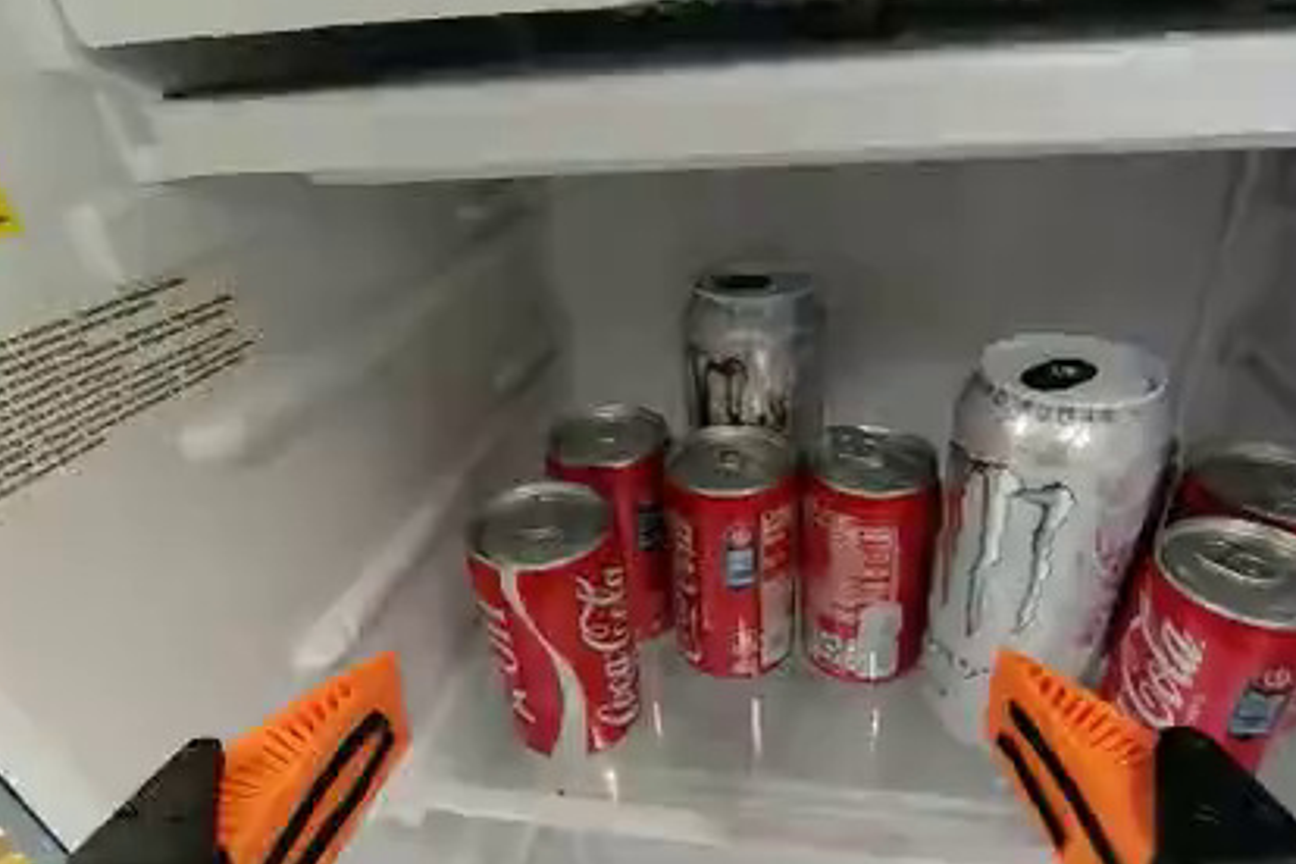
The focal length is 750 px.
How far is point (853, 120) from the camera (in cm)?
14.9
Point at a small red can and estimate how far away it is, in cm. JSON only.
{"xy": [730, 477], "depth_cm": 29.3}
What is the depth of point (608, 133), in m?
0.158
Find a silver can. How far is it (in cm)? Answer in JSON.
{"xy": [1062, 421], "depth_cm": 22.0}
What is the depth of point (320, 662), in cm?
25.6
